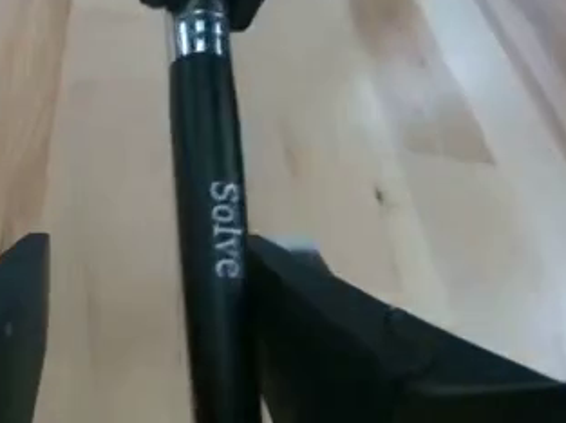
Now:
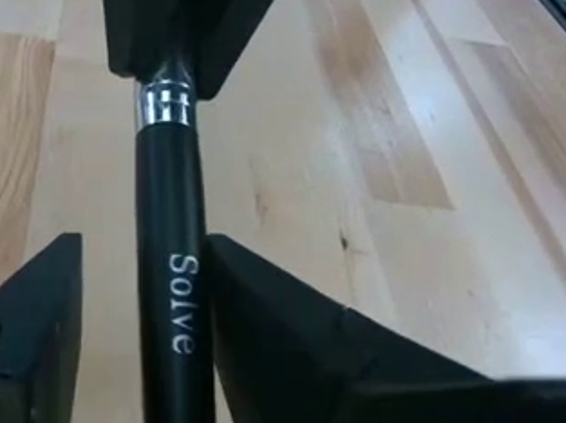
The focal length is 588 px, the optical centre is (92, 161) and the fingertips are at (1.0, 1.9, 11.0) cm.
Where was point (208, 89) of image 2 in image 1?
[242, 20]
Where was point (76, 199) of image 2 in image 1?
[97, 150]
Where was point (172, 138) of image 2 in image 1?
[208, 69]
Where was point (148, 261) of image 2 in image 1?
[186, 188]
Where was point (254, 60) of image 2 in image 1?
[280, 8]
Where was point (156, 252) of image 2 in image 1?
[195, 180]
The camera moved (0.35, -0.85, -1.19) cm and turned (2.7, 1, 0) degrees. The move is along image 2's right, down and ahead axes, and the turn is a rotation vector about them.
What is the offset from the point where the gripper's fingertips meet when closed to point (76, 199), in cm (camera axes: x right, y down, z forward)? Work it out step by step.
In image 1: (97, 150)
Lens distortion: small
Without the rotation = (97, 150) rotated by (-2.7, -1, 0) degrees = (87, 178)
Disparity in y = 178 − 199 = -21 px
Pixels from centre = 178 − 161 = 17 px
Depth = (focal length × move down − pixels from centre × move ahead) / disparity = (588 × (-0.85) − 17 × (-1.19)) / (-21) = (-499.8 − (-20.23)) / (-21) = -479.57 / (-21) = 22.8 cm
Right of the camera = (x − centre x) × depth / focal length = (76 − 92) × 22.8 / 588 = -0.6 cm
Down from the camera = (y − centre y) × depth / focal length = (199 − 161) × 22.8 / 588 = 1.5 cm
From the fingertips = (right, down, depth) − fingertips = (-0.6, 1.5, 22.8) − (1.0, 1.9, 11.0) = (-1.6, -0.4, 11.8) cm
Between the fingers? no
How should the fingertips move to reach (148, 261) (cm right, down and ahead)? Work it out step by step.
In image 1: (186, 188)
Lens distortion: small
Without the rotation = (186, 188) rotated by (-2.7, -1, 0) degrees = (176, 216)
Disparity in y = 216 − 261 = -45 px
Pixels from centre = 216 − 161 = 55 px
Depth = (focal length × move down − pixels from centre × move ahead) / disparity = (588 × (-0.85) − 55 × (-1.19)) / (-45) = (-499.8 − (-65.45)) / (-45) = -434.35 / (-45) = 9.7 cm
Right of the camera = (x − centre x) × depth / focal length = (148 − 92) × 9.7 / 588 = 0.9 cm
Down from the camera = (y − centre y) × depth / focal length = (261 − 161) × 9.7 / 588 = 1.6 cm
From the fingertips = (right, down, depth) − fingertips = (0.9, 1.6, 9.7) − (1.0, 1.9, 11.0) = (-0.1, -0.3, -1.3) cm
Between the fingers? yes
